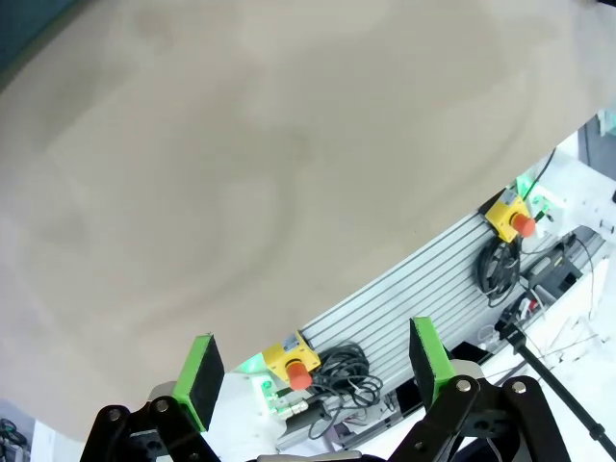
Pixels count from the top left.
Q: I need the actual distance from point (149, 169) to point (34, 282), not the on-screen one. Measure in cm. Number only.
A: 17.7
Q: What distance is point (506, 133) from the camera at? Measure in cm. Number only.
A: 38.3
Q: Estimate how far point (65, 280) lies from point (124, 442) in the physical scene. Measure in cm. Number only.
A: 27.9
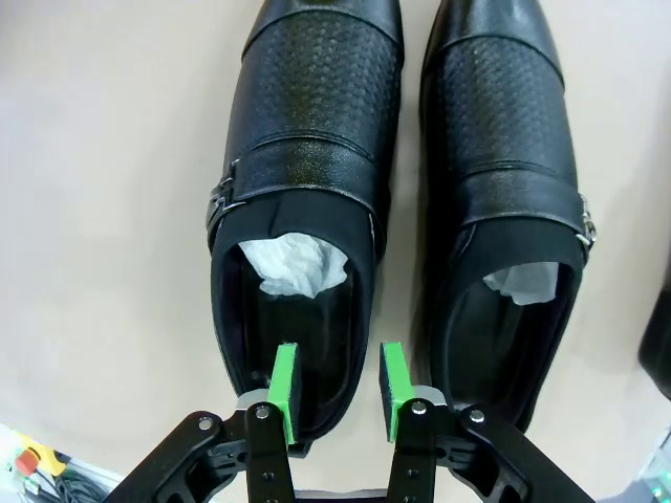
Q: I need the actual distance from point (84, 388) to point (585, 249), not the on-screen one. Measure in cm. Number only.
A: 38.2
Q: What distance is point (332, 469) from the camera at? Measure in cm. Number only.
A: 28.8
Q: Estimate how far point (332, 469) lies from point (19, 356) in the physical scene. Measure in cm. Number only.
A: 32.1
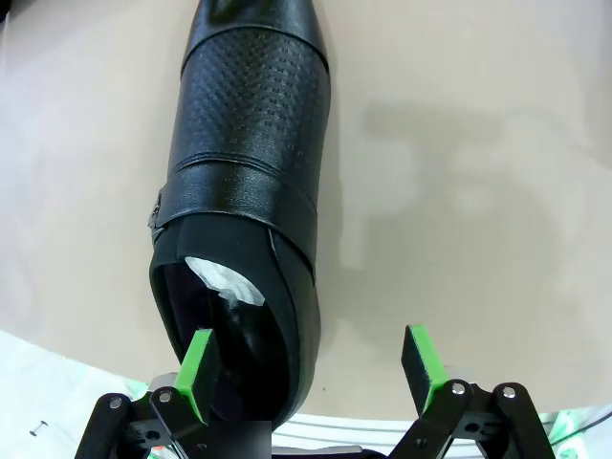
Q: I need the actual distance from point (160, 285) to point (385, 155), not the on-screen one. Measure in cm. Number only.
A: 14.1
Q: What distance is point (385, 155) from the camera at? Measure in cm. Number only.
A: 19.3
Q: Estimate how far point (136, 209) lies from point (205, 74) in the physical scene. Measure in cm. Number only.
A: 13.5
